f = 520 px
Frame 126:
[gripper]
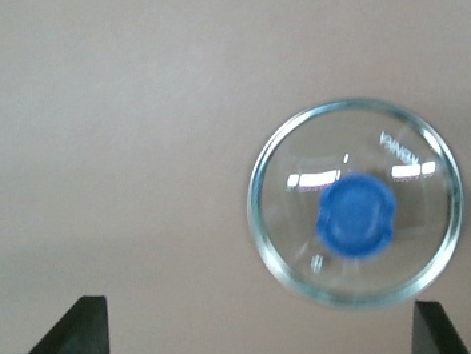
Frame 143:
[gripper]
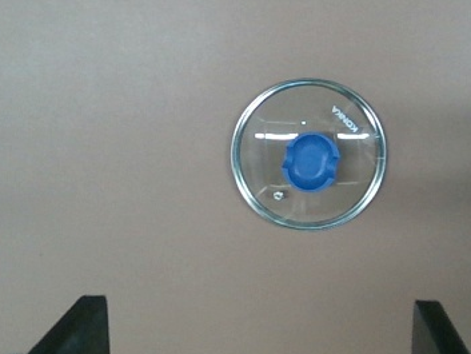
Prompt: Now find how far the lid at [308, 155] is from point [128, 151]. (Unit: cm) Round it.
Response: 21 centimetres

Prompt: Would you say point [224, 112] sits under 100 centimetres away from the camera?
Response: yes

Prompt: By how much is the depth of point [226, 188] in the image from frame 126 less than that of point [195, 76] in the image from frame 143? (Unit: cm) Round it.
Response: 14 centimetres

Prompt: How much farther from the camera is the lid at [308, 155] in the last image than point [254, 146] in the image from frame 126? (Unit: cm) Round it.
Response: 10 centimetres

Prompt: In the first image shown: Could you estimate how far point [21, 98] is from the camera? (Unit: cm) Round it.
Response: 46 centimetres

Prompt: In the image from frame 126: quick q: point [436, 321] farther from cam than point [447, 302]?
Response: no

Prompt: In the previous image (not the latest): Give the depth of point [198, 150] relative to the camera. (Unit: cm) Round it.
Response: 44 centimetres

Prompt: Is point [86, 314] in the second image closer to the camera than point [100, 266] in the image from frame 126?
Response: yes

